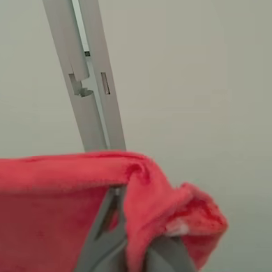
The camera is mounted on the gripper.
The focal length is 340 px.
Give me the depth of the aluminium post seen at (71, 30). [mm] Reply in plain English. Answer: The aluminium post seen at (71, 30) lies at roughly 495 millimeters from the camera.
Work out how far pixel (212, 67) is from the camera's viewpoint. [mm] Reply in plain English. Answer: Pixel (212, 67) has a depth from the camera of 466 millimeters.
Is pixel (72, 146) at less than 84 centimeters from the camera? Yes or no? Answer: Yes.
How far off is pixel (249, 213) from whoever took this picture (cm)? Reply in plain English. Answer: From the viewpoint of this photo, pixel (249, 213) is 55 centimeters away.
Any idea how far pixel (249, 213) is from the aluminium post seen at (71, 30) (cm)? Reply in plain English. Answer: The Euclidean distance from pixel (249, 213) to the aluminium post seen at (71, 30) measures 39 centimeters.
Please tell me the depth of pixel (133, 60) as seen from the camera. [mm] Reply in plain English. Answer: Seen from the camera, pixel (133, 60) lies at a depth of 489 millimeters.
